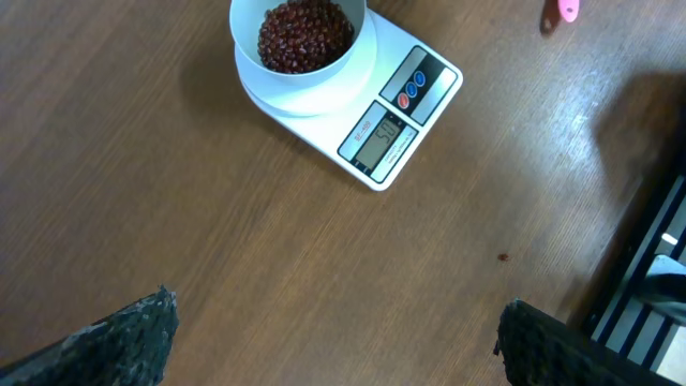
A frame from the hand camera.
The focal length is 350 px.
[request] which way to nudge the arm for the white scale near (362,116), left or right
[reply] Right.
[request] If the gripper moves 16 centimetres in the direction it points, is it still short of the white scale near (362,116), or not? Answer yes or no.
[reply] Yes.
